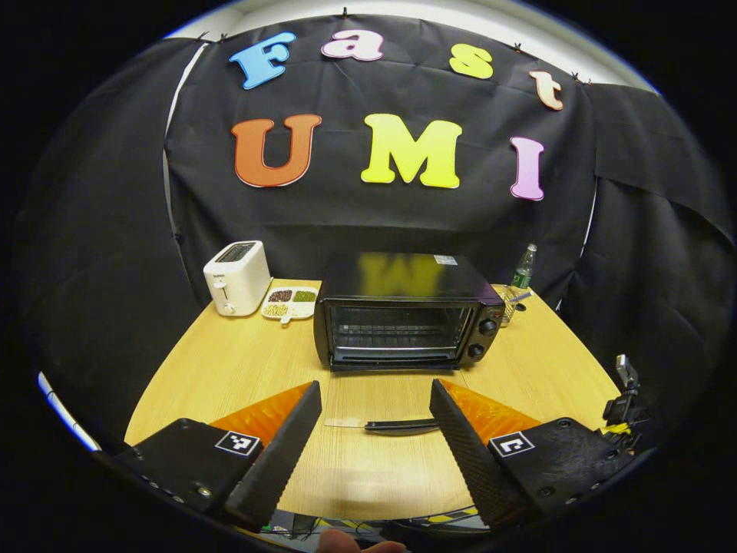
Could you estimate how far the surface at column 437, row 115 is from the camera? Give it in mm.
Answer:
The camera is 626 mm from the surface at column 437, row 115.
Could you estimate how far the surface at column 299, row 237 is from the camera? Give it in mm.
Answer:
The camera is 772 mm from the surface at column 299, row 237.
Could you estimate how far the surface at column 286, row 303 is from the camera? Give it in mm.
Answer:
The camera is 617 mm from the surface at column 286, row 303.
